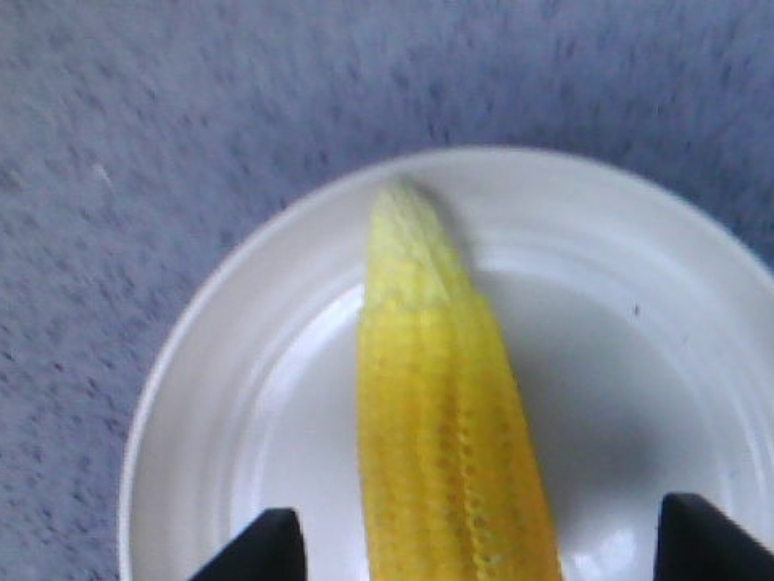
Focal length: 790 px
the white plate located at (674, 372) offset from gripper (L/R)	Right: 5.6 centimeters
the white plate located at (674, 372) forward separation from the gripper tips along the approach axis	10.4 centimeters
